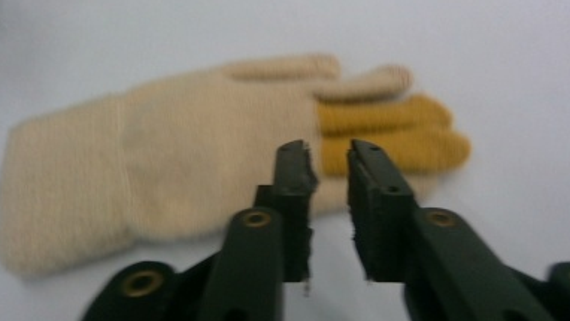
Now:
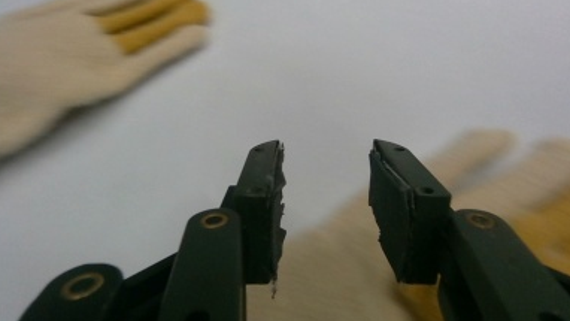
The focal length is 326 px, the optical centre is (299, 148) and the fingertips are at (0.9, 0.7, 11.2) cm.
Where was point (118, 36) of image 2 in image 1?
[333, 140]
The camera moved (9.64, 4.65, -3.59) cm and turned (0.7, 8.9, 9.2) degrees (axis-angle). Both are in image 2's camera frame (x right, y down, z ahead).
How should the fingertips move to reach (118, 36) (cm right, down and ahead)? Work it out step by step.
In image 1: (333, 140)
Lens distortion: small
With the camera's turn undone = (333, 140) rotated by (-0.7, -8.9, -9.2) degrees = (281, 143)
Parallax in x = 281 - 118 = 163 px
Pixels from centre = 281 - 299 = -18 px
Depth = (focal length * move right - pixels from centre * move ahead) / parallax = (326 * 9.64 - (-18) * (-3.59)) / 163 = (3142.64 - 64.62) / 163 = 3078.02 / 163 = 18.9 cm
Right of the camera ≈ -10.6 cm
Down from the camera ≈ -6.6 cm
Offset = (right, down, depth) - fingertips = (-10.6, -6.6, 18.9) - (0.9, 0.7, 11.2) = (-11.5, -7.3, 7.7) cm
Between the fingers? no
